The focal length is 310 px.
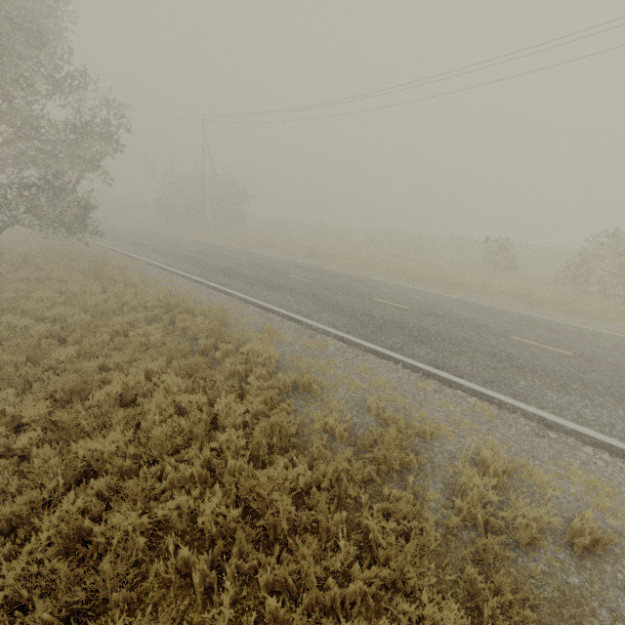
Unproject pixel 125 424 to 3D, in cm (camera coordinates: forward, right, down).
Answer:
(579, -346, 207)

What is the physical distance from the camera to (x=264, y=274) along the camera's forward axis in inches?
622

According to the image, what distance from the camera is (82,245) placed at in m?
22.4

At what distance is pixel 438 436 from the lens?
5.78m

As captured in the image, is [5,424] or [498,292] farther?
[498,292]

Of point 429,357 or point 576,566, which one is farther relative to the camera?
point 429,357

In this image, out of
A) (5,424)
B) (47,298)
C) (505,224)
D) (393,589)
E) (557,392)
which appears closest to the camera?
(393,589)

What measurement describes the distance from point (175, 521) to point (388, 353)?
6.13 metres

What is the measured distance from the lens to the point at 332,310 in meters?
11.4

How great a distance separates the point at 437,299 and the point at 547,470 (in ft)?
29.2

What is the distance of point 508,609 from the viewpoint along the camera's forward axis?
322cm

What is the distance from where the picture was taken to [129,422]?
5418 mm

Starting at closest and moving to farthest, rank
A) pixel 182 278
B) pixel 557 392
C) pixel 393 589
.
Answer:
1. pixel 393 589
2. pixel 557 392
3. pixel 182 278

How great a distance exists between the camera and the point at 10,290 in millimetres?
11711

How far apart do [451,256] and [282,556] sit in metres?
25.0

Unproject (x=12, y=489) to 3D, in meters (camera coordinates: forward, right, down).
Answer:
(4.28, -4.11, 2.43)

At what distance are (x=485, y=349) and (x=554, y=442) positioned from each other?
11.1 ft

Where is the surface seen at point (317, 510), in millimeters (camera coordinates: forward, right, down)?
(4227, 73, 2675)

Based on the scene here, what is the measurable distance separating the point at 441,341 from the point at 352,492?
613cm

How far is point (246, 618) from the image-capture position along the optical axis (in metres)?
3.30

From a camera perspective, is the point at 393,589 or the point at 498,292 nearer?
the point at 393,589
